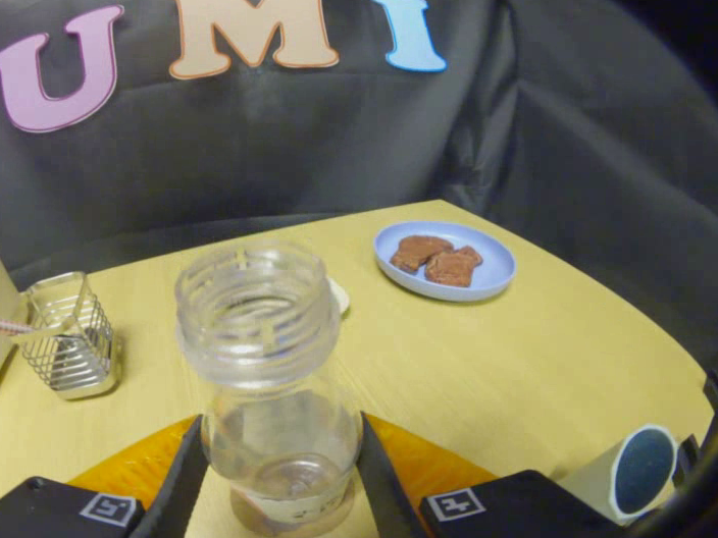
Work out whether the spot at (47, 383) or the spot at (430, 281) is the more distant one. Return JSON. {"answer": "spot at (430, 281)"}
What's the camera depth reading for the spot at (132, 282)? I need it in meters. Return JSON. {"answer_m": 0.363}
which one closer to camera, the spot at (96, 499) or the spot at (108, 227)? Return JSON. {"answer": "spot at (96, 499)"}
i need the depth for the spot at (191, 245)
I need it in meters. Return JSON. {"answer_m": 0.597}
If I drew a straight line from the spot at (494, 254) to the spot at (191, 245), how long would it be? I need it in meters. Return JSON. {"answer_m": 0.547}
